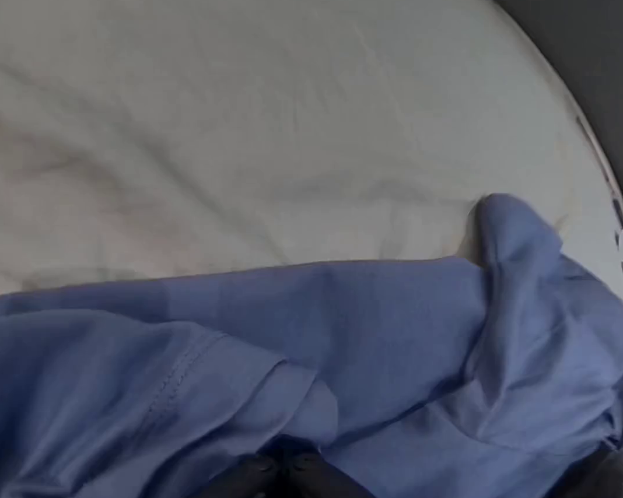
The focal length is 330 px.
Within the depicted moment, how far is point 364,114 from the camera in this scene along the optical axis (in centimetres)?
18.2

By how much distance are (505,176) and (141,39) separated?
273mm

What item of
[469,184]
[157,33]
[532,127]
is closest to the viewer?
[157,33]

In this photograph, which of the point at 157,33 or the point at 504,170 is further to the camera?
the point at 504,170

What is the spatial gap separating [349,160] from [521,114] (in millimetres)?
349

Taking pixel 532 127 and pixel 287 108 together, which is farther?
pixel 532 127

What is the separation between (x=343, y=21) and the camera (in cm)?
22.5

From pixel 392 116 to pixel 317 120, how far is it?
0.060 metres

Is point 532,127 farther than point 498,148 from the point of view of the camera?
Yes

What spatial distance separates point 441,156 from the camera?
205mm

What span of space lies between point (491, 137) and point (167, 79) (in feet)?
0.865

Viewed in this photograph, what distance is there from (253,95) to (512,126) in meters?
0.307

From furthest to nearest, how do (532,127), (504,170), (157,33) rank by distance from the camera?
(532,127) > (504,170) > (157,33)

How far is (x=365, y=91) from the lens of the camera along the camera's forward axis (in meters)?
0.193

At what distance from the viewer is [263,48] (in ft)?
0.549

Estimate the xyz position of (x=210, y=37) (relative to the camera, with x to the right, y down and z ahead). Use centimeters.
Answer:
(-5.1, -11.7, 15.3)

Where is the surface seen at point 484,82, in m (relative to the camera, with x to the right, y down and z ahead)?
(0.200, -0.198, 0.327)

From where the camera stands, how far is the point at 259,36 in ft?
0.559

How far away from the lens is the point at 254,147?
0.139m

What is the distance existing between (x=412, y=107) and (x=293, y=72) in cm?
8.9

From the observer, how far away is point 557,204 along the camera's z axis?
1.013ft

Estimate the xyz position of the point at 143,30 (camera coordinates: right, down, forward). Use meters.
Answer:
(-0.083, -0.118, 0.136)

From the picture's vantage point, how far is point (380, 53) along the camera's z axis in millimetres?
226
